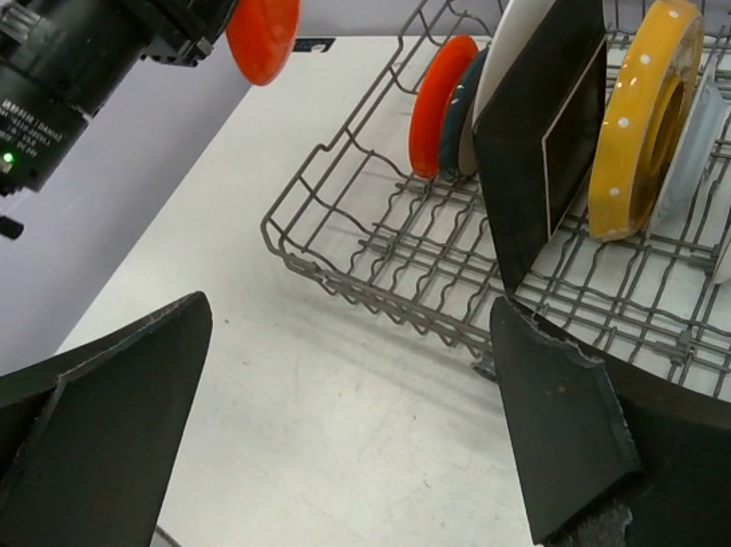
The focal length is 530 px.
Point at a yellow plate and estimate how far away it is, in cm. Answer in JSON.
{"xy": [655, 88], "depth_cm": 33.9}
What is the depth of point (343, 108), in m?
0.75
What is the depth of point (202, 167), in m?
0.81
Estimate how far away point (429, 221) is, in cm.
57.5
